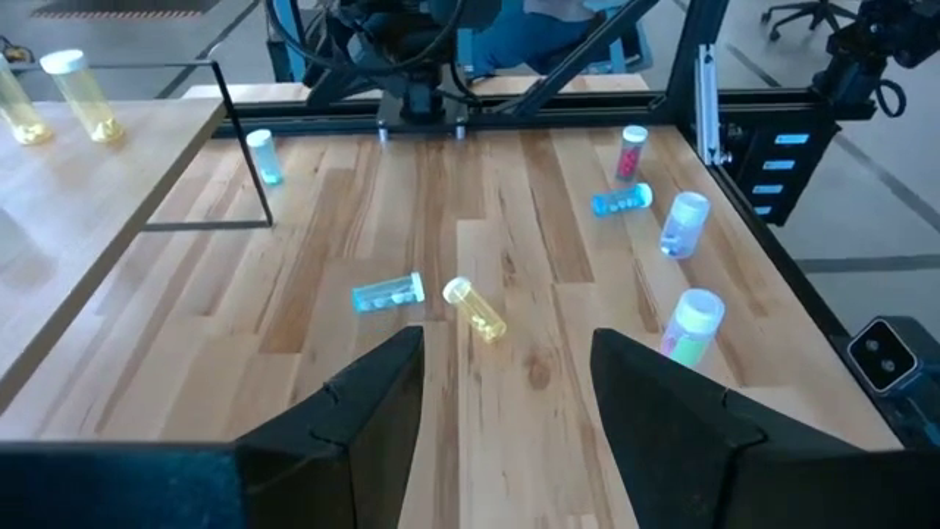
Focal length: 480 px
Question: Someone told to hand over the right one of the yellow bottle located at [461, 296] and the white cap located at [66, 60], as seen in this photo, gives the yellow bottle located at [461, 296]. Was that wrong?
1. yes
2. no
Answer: 2

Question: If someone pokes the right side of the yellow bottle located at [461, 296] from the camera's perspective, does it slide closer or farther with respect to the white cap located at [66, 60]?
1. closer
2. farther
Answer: 1

